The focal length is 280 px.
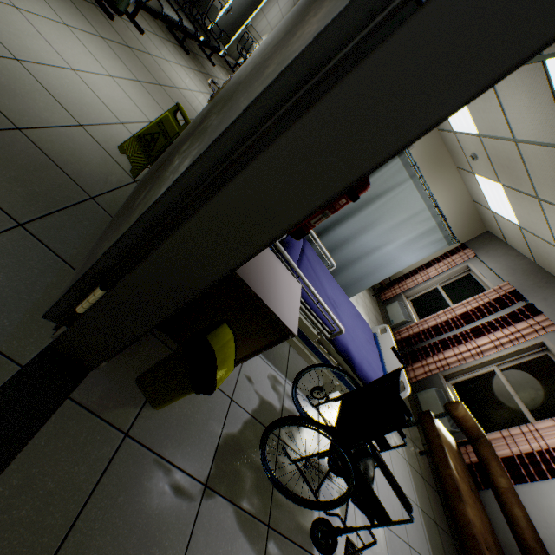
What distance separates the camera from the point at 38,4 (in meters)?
2.38

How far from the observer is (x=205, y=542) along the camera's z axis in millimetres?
1279

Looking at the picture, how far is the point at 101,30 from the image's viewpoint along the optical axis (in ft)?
10.0

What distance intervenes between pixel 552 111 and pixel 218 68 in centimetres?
700

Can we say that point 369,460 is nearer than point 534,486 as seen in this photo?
Yes

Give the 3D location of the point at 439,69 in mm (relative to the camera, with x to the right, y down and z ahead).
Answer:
(332, -426, 569)

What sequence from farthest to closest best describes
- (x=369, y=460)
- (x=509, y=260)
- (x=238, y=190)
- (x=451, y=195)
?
(x=451, y=195)
(x=509, y=260)
(x=369, y=460)
(x=238, y=190)

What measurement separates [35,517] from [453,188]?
846 centimetres

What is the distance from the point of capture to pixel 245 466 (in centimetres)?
166

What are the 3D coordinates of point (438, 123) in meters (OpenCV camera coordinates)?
(0.38, -0.37, 0.66)

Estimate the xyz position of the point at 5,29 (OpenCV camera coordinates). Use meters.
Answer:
(-1.89, -1.72, 1.92)

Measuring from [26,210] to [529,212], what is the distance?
6441mm

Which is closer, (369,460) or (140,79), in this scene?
(369,460)

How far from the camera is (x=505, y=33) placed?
0.53 meters

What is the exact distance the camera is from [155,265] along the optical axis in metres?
0.90

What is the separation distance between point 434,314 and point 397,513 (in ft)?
14.3

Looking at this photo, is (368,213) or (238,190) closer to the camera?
(238,190)

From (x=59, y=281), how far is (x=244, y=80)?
126 cm

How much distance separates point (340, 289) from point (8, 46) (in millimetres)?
3196

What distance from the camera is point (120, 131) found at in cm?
238

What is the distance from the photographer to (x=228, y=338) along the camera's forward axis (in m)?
1.32

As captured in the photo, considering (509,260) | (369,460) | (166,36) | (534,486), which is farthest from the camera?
(509,260)

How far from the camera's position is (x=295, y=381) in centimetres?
229
